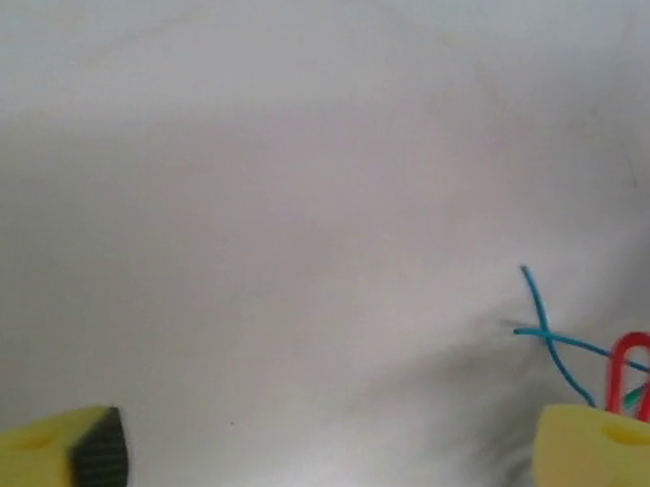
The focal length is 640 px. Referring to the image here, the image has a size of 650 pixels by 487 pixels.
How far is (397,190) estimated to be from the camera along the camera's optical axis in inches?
7.34

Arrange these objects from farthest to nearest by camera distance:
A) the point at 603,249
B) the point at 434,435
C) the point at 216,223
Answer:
the point at 603,249
the point at 434,435
the point at 216,223

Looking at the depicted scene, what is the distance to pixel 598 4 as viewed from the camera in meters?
0.263

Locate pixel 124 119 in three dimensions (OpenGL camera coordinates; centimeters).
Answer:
(-4.6, 2.9, -14.5)

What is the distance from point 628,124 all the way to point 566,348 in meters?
0.104

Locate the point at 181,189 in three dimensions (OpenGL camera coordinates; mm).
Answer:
(-34, 13, -150)

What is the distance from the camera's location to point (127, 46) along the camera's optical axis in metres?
0.148

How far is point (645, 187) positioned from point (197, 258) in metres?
0.196

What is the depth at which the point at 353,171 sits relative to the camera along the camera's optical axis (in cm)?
17.9

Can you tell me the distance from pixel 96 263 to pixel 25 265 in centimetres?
1.4

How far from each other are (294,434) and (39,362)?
0.201 ft

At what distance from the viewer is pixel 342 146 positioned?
178mm

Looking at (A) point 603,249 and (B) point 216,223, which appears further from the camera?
(A) point 603,249

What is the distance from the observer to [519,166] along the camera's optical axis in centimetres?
21.8

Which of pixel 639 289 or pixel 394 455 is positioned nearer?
pixel 394 455

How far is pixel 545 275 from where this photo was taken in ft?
0.710

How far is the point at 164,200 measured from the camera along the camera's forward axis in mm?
147

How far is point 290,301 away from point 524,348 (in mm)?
86

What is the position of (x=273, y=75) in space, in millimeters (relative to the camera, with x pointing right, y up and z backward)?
(-14, 45, -169)

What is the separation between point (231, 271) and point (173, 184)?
0.082ft

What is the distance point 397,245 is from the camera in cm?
18.3

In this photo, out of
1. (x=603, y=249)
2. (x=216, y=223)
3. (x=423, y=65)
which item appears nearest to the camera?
(x=216, y=223)
